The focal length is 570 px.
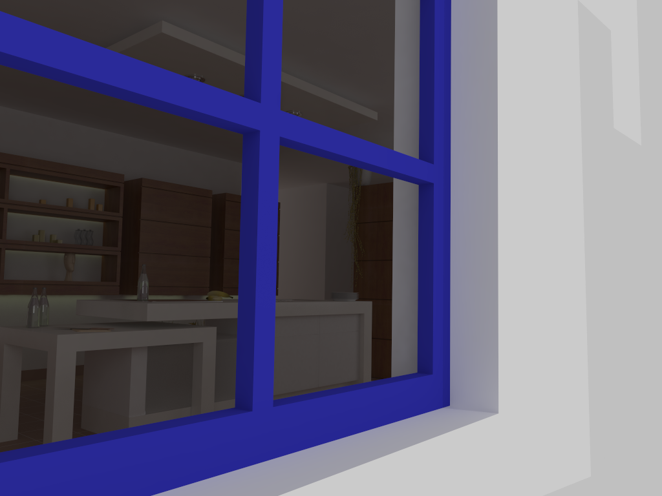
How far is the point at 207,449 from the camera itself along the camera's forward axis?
57 cm

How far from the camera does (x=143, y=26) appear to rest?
3.55m

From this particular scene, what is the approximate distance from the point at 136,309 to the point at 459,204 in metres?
2.71

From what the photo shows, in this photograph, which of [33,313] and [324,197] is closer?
[33,313]

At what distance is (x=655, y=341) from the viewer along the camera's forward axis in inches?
71.1

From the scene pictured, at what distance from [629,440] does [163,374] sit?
8.65 feet

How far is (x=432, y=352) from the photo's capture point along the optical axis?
0.91 metres

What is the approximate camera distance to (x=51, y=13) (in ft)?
11.2

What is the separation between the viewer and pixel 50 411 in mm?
2858

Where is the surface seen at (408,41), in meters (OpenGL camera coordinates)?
(0.14, 0.38, -1.05)

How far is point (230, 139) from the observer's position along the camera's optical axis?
6210mm

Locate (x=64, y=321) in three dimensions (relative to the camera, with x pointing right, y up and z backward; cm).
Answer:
(-259, -72, -558)

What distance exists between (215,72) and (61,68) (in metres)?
3.64

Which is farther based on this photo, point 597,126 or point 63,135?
point 63,135

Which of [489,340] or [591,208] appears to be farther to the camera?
[591,208]

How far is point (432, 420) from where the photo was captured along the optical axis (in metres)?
0.84

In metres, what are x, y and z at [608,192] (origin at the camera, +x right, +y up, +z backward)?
(0.69, 0.14, -1.43)

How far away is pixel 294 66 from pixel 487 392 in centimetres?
363

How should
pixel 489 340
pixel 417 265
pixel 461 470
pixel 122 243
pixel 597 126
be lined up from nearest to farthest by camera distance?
pixel 461 470 < pixel 489 340 < pixel 417 265 < pixel 597 126 < pixel 122 243

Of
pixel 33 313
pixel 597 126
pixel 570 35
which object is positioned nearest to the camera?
pixel 570 35

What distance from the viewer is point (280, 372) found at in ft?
13.3

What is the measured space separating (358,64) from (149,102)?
375cm

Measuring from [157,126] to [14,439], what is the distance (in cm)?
341
